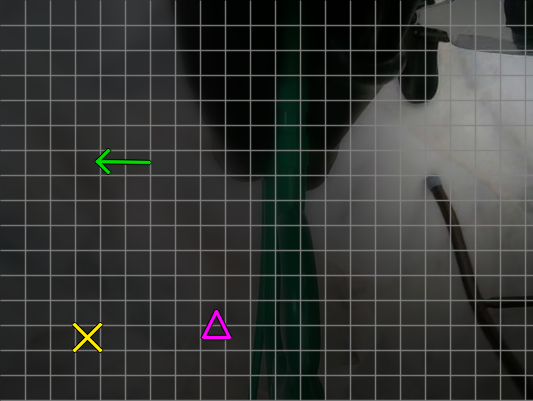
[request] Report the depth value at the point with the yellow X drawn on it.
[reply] ~64.4 cm
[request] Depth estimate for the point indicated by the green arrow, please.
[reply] ~60.6 cm
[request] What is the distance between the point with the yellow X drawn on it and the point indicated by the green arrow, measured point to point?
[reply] ~32.9 cm
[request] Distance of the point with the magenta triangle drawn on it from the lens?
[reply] ~65.3 cm
